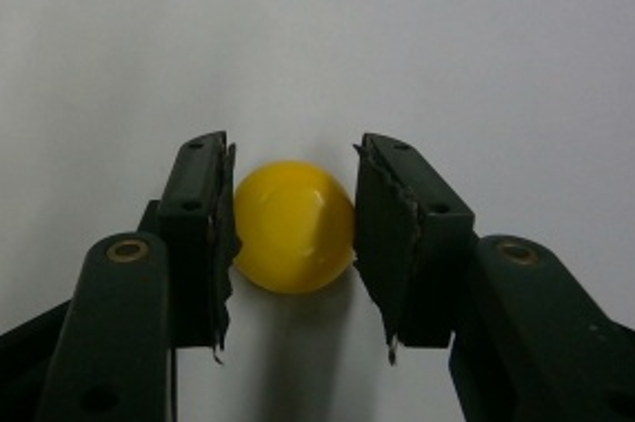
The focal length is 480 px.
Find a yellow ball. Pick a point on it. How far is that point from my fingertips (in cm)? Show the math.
Where the fingertips would meet: pixel (289, 190), depth ≈ 11.4 cm
Yellow ball: pixel (291, 201), depth ≈ 8.9 cm
Forward = object depth − fingertip depth = 8.9 − 11.4 = -2.5 cm
Right of the fingertips ≈ -0.2 cm
Down from the fingertips ≈ 0.0 cm
Total distance = √(forward² + right² + down²) = √((-2.5)² + (-0.2)² + 0.0²) = 2.5 cm
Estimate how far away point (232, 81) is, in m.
0.134
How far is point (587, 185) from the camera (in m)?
0.126
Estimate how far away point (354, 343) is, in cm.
11.2
